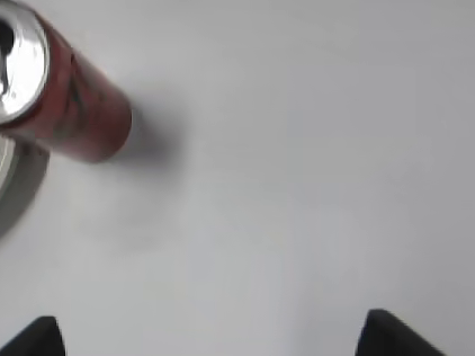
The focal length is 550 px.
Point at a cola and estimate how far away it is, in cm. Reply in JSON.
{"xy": [36, 88], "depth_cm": 22.2}
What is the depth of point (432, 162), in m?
0.348
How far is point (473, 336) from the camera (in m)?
0.350
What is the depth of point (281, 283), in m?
0.357
